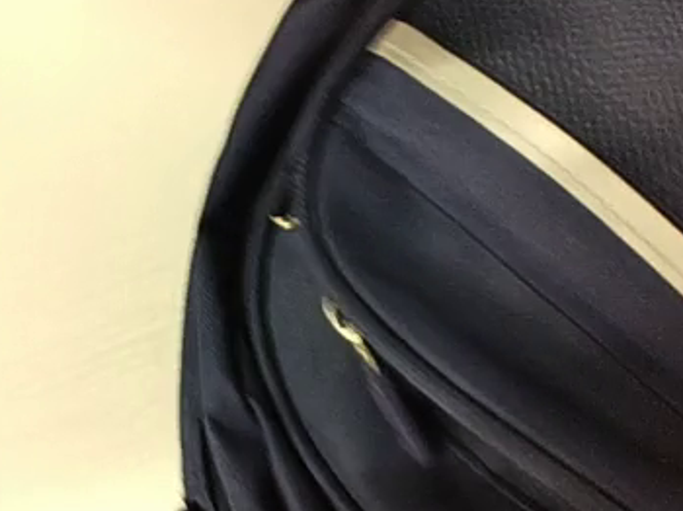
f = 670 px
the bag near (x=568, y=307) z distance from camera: 0.13m
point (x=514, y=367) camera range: 0.13m
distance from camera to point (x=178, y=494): 0.25m
